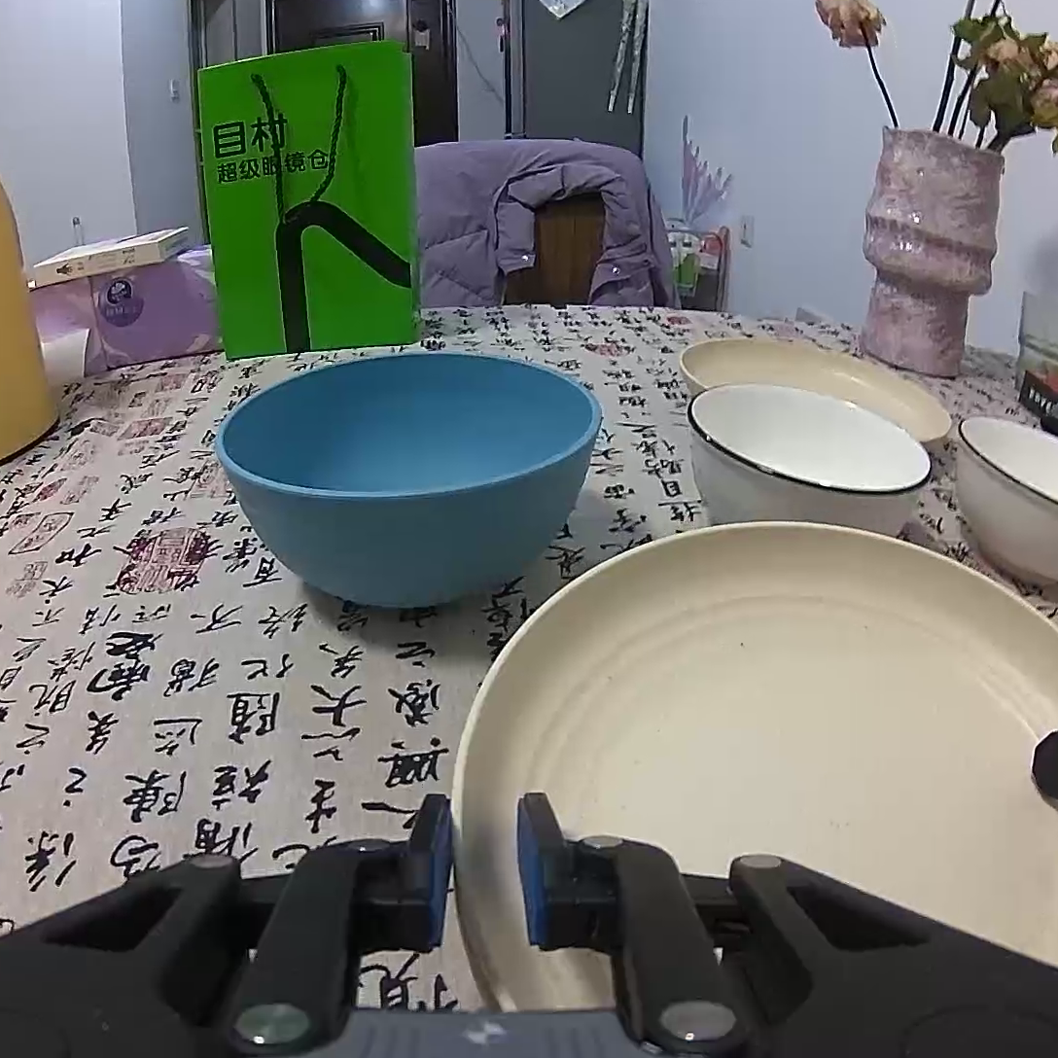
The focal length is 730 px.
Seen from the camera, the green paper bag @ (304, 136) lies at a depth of 48.7 centimeters.
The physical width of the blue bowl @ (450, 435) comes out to 12.5 centimeters.
